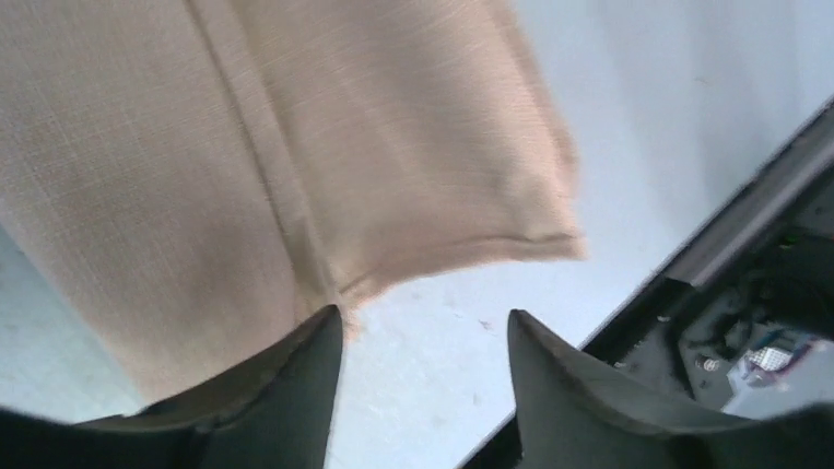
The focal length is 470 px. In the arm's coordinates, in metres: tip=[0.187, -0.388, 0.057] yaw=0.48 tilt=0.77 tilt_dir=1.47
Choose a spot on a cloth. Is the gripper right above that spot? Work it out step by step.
Cloth: at (244, 159)
Going straight down, the gripper lands at: (373, 285)
Offset right in the picture ~ -0.043 m
Offset up in the picture ~ 0.049 m
Picture right, in the arm's axes = (cos(yaw), sin(yaw)) = (cos(0.48), sin(0.48)) = (0.887, 0.462)
Picture up, in the arm's axes = (-sin(yaw), cos(yaw)) = (-0.462, 0.887)
Move = offset right * picture right + offset up * picture up = -0.043 * (0.887, 0.462) + 0.049 * (-0.462, 0.887) = (-0.061, 0.024) m
New position = tip + move = (0.187, -0.388) + (-0.061, 0.024) = (0.126, -0.364) m
Distance to move = sqrt((-0.061)**2 + 0.024**2) = 0.066 m
Lined up (within 0.02 m)? 0.066 >= 0.02, so no
